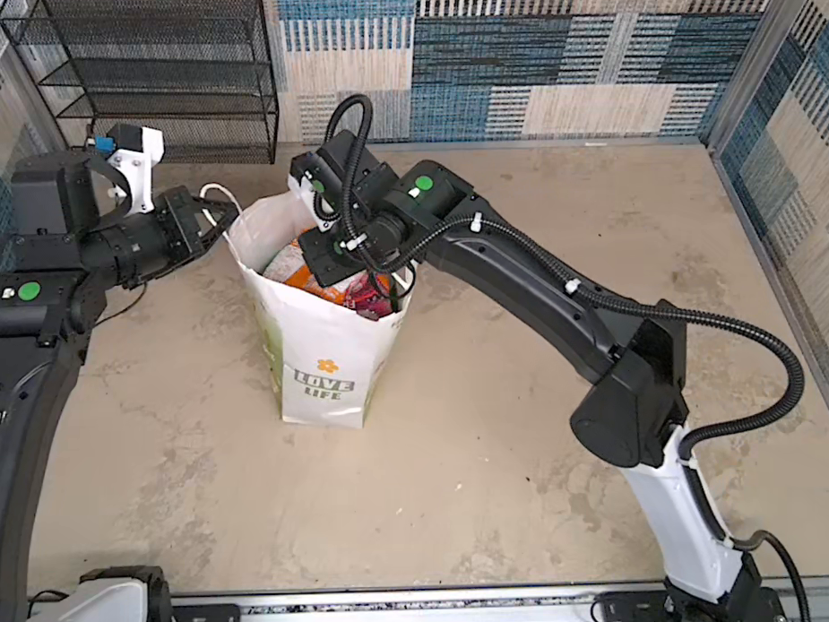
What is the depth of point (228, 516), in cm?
83.6
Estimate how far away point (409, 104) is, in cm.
121.9
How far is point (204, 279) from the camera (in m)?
1.061
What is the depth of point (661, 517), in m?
0.622
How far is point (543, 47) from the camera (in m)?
1.141
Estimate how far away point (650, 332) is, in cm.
53.9
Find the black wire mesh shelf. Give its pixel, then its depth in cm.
(102, 47), 110.6 cm
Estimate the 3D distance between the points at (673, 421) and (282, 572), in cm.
48.2
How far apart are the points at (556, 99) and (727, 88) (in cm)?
29.7
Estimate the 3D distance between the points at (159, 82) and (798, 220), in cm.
105.9
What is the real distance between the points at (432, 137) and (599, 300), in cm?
76.0
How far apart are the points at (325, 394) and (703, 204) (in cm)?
74.8
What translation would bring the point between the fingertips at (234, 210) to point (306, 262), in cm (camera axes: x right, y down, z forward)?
7.4, 5.7, 3.3
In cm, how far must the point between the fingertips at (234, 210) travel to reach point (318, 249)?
10.1
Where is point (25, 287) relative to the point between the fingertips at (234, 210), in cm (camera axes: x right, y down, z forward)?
-11.1, 5.8, -21.9
